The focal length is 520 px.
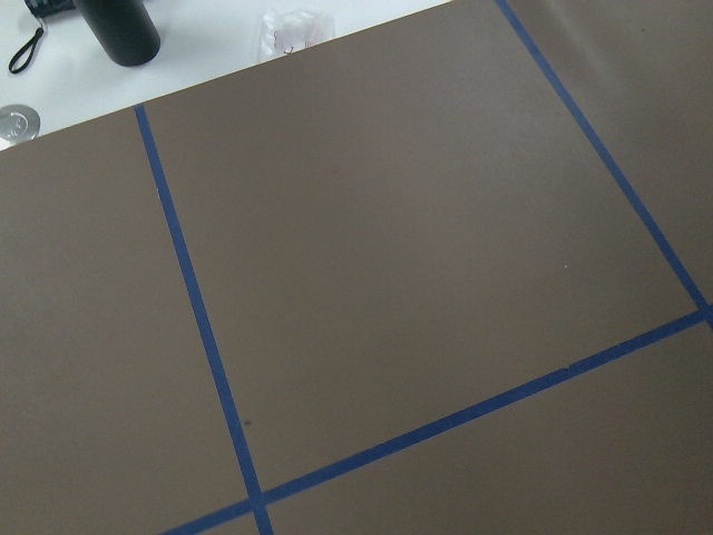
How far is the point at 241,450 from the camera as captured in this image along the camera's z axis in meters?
0.41

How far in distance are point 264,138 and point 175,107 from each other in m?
0.10

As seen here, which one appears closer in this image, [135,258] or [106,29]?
[135,258]

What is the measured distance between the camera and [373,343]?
438 millimetres

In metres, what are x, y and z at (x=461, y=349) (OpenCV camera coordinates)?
(0.088, 0.067, 0.435)

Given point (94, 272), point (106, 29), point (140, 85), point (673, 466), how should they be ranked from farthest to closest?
1. point (140, 85)
2. point (106, 29)
3. point (94, 272)
4. point (673, 466)

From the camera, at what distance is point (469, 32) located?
0.55 m

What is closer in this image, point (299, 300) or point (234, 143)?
point (299, 300)

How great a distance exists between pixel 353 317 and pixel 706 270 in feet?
1.03

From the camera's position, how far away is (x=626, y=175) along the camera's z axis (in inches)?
19.17

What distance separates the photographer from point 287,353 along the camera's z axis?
1.435ft

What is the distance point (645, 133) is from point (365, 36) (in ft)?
0.98

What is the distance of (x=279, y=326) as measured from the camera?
0.45 meters

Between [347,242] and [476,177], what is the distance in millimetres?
138

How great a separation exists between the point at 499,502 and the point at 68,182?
1.572 feet

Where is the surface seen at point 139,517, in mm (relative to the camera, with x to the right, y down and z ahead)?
(-167, 191, 397)

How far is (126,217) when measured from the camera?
48.4cm

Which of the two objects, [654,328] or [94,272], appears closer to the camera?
[654,328]

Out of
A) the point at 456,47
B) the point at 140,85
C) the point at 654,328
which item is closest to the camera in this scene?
the point at 654,328

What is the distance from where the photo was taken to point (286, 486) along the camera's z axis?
0.40 metres

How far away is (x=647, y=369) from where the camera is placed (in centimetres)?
42.6

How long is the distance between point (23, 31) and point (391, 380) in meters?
0.69

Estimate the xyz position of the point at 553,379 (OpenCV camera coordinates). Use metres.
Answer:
(0.161, 0.090, 0.425)
